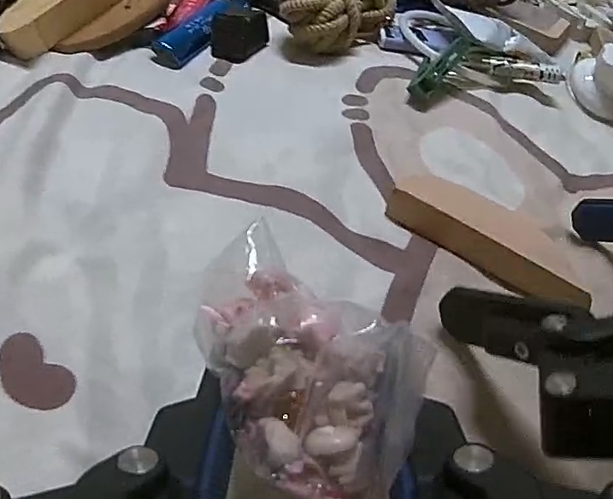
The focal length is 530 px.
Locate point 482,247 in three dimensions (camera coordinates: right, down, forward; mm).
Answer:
(67, 0, 194)

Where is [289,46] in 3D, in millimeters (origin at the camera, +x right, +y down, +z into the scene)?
(-10, -121, 299)

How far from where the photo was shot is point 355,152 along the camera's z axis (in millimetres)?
238

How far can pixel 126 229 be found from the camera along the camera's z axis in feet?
0.62

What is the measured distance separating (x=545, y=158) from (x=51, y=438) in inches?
10.12

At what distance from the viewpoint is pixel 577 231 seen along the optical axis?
0.21 metres

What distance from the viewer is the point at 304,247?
0.19m

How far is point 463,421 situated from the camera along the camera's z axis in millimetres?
154

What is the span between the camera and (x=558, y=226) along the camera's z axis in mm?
221

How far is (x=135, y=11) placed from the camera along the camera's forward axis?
272mm

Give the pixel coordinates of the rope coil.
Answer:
(334, 8)

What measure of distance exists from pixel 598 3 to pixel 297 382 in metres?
0.52

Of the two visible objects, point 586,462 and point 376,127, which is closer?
point 586,462

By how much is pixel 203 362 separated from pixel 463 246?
107mm

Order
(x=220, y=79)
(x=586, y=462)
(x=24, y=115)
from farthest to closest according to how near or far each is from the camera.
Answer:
(x=220, y=79) → (x=24, y=115) → (x=586, y=462)

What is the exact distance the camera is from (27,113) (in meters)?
0.22

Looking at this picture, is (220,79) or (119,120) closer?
(119,120)

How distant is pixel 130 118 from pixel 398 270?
0.470 feet

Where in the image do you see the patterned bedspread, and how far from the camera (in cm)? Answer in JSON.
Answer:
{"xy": [99, 170], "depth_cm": 20.7}
